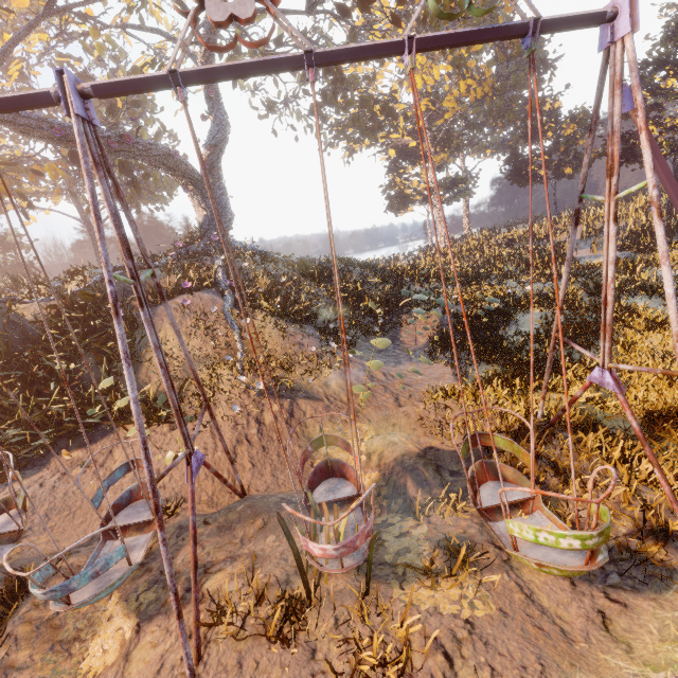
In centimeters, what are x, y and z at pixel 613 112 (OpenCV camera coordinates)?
(329, -271, 406)

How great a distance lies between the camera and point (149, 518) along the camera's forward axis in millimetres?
5816

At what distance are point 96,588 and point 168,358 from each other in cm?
723

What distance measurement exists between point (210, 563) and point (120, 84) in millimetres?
6229

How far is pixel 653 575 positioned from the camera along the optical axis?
387 cm

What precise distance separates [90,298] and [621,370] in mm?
12483

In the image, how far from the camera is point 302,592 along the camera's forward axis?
4.27 meters

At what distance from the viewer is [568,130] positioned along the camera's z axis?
3073 centimetres

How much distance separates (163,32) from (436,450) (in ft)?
76.0

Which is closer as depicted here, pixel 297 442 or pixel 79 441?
pixel 297 442

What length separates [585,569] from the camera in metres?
3.38

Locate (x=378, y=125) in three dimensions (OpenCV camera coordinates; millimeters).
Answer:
(3600, -19343, 30719)

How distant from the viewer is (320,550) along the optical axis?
12.7ft

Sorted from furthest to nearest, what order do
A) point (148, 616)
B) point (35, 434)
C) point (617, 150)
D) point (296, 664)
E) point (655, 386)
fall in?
1. point (35, 434)
2. point (655, 386)
3. point (148, 616)
4. point (617, 150)
5. point (296, 664)

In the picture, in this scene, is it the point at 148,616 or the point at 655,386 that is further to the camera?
the point at 655,386

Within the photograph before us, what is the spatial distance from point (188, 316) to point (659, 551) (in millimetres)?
12447

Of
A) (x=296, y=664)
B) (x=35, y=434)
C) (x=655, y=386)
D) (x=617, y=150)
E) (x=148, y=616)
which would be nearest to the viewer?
(x=296, y=664)

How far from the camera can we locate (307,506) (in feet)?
18.1

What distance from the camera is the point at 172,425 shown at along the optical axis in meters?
9.13

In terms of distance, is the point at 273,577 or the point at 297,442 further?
the point at 297,442

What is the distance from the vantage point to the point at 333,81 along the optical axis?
22.1 meters

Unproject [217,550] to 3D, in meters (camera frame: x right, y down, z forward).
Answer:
(-1.94, 3.38, 5.41)

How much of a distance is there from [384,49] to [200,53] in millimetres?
18995
